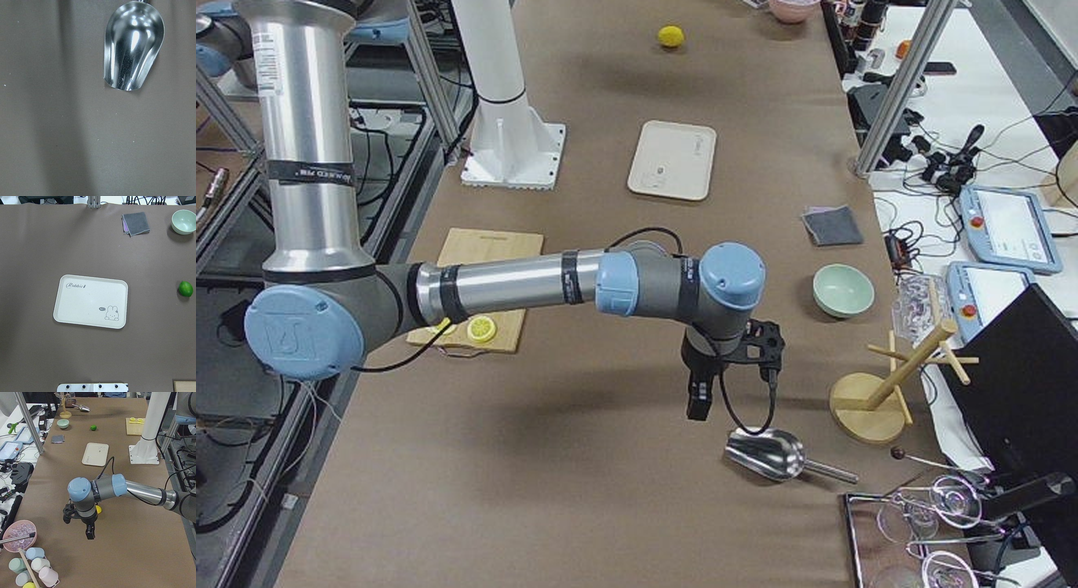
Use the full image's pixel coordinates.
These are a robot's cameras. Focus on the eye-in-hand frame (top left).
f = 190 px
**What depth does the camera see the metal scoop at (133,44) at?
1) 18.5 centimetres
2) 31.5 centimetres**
2)

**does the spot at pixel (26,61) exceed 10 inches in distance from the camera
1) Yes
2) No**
1)

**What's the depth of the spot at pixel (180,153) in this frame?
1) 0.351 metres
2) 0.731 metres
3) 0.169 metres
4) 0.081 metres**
1)

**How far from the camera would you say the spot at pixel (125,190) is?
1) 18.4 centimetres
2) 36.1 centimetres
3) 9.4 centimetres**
2)

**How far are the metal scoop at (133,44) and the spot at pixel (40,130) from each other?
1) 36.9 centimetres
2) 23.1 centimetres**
2)

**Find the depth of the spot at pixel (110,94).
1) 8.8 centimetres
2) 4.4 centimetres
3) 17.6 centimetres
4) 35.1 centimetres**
4)

